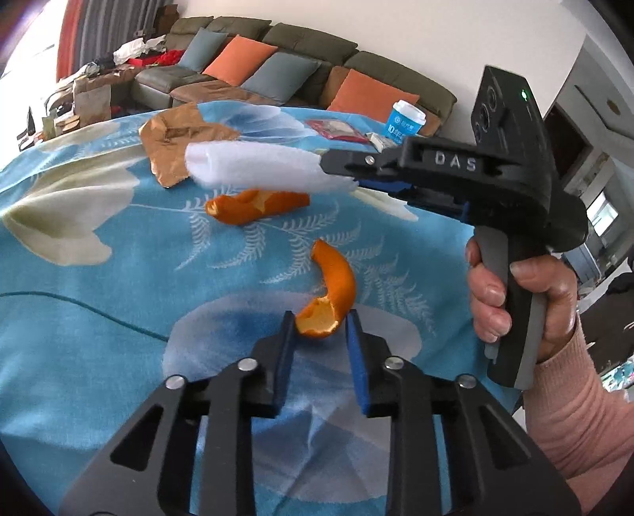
The estimated depth of the point at <204, 110> from the camera is 8.3 inches.
The estimated depth of the point at <153, 366> from the camera is 2.9 inches.
The estimated depth of the point at <284, 130> from the camera is 9.3 inches.
The estimated depth of the point at <346, 370> from the camera is 4.2 inches.
The estimated depth of the point at <261, 271> from the camera is 4.9 inches.
The estimated depth of the point at <251, 78> from the camera is 47.2 inches.
The photo places the point at <462, 68> at a depth of 36.6 inches.
